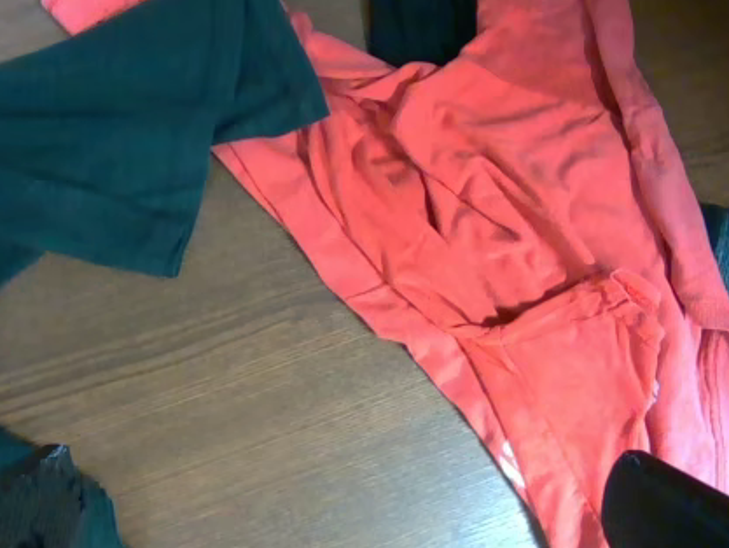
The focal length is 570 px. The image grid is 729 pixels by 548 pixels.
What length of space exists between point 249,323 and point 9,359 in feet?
0.548

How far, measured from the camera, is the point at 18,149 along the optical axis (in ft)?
1.295

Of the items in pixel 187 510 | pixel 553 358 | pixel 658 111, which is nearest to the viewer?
pixel 187 510

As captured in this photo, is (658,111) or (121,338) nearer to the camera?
(121,338)

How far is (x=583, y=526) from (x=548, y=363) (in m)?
0.109

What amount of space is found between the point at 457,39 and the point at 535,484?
0.340 metres

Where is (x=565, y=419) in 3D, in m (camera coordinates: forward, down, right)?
(0.396, 0.100, 0.138)

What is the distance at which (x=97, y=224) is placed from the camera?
0.389m

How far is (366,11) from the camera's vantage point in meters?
0.480

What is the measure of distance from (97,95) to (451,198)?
0.274 m

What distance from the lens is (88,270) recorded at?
403 millimetres

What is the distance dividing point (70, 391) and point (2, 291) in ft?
0.291

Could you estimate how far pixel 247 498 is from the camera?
0.381 m

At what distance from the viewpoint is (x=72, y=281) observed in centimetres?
40.0

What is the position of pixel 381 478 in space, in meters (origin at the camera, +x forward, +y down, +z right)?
(0.395, 0.142, 0.012)

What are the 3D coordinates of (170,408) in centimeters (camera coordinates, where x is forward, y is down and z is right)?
(38.8, 9.3, -13.5)

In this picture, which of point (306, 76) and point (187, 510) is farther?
point (306, 76)

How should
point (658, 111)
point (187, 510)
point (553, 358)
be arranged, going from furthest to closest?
point (658, 111) → point (553, 358) → point (187, 510)

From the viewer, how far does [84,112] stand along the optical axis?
407 millimetres

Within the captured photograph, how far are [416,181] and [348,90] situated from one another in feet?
0.292

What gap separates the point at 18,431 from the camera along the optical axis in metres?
0.372

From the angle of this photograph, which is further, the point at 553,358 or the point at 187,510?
the point at 553,358

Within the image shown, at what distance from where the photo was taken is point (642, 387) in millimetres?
401
